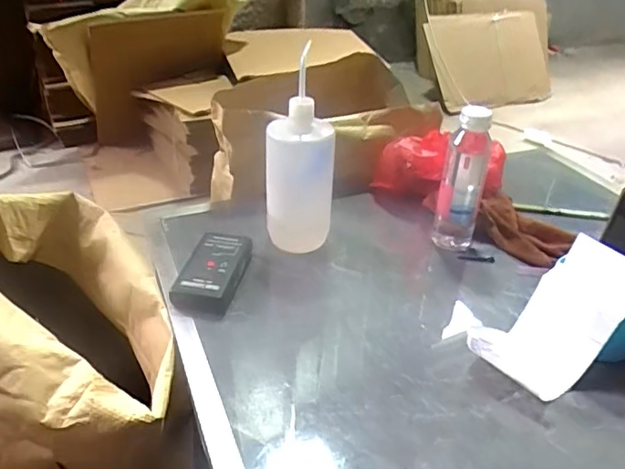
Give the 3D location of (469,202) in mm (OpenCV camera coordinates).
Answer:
(209, -43, 722)

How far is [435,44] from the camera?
2325 mm

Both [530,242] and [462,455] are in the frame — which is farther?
[530,242]

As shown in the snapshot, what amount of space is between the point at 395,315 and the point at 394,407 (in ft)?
0.431

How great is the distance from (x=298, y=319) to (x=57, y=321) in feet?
1.473

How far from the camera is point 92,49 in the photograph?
5.777ft

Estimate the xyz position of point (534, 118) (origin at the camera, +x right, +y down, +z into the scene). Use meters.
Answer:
(1.021, -0.536, 2.494)

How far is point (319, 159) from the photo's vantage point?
649 millimetres

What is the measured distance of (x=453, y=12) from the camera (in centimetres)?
233.4

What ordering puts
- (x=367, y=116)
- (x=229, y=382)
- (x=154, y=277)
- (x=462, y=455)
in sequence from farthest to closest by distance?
(x=367, y=116) → (x=154, y=277) → (x=229, y=382) → (x=462, y=455)

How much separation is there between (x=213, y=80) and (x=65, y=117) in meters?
0.672

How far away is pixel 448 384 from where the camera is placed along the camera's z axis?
0.560 m

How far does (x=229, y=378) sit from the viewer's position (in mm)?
577

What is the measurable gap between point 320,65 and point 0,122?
1646 mm

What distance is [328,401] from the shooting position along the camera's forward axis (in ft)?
1.771

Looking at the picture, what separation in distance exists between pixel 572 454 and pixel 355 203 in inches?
18.36

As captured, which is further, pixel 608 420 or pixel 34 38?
pixel 34 38

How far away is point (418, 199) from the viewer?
2.709ft

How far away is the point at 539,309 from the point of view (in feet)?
1.924

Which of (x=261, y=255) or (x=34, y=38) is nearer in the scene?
(x=261, y=255)

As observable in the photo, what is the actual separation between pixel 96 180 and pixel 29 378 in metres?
1.481

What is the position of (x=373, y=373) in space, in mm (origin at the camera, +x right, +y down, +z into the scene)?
(64, 146, 567)

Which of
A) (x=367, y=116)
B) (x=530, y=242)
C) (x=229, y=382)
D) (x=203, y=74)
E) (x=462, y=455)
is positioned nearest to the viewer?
(x=462, y=455)
